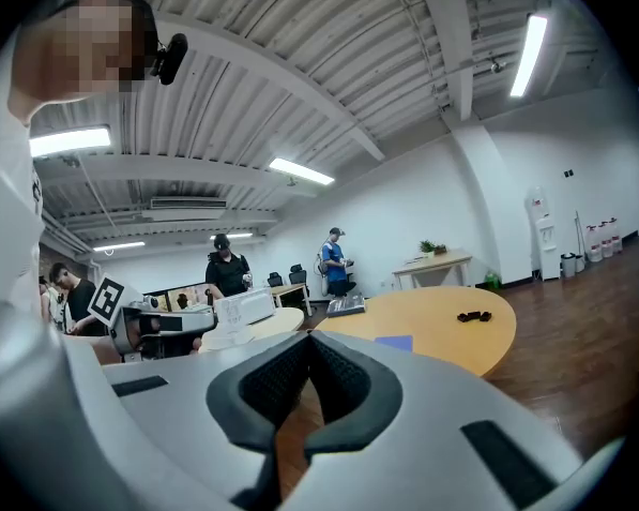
Distance of the spot at column 451, row 324 relative to the spot at column 283, row 289 in m?
roughly 3.14 m
Quick one: depth of the spot at column 223, row 137 in m?
roughly 1.65 m
I need to know: is the spot at column 413, row 289 nearer the camera than the spot at column 360, row 177 is?
yep
Do you think the spot at column 300, row 312 or the spot at column 283, row 289 is closer to the camera?
the spot at column 300, row 312
